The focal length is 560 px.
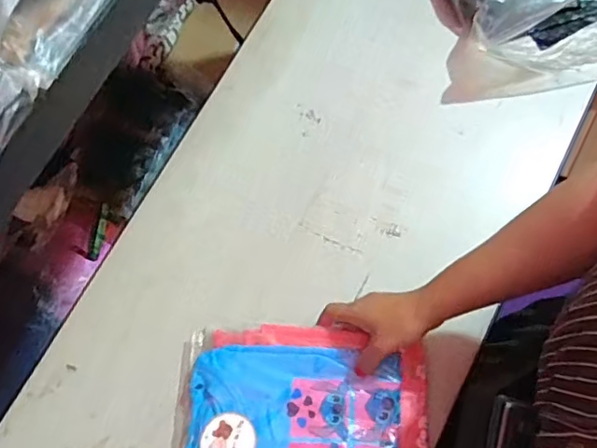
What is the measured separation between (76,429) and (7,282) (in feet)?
1.455

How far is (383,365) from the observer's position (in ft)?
1.949

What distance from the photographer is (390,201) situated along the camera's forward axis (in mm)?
695

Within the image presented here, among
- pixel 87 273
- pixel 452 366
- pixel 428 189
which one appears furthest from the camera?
pixel 87 273

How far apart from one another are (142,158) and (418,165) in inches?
26.18

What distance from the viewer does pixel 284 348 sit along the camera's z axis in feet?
2.010

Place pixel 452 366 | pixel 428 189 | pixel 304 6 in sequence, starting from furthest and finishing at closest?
pixel 304 6 → pixel 428 189 → pixel 452 366

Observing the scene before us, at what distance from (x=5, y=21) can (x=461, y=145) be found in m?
0.498

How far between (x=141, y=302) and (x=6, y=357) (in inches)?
19.20

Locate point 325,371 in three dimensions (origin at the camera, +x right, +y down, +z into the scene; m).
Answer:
(0.030, 0.161, 0.599)

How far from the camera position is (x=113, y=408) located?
2.113ft

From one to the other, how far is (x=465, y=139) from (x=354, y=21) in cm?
21.9

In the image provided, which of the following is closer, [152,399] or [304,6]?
[152,399]

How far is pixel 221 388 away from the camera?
0.602m

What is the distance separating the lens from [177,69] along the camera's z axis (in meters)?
1.244

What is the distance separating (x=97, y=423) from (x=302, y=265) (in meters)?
0.294

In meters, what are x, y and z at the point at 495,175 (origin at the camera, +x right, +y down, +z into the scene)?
(0.251, -0.062, 0.696)

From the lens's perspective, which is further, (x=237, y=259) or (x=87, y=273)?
(x=87, y=273)

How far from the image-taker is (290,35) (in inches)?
29.95

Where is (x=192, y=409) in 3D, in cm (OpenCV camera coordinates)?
(-11.4, 20.2, 60.3)

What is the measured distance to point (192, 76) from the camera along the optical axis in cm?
124.7

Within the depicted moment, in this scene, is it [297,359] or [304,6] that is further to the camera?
[304,6]

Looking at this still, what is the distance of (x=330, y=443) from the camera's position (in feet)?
1.866
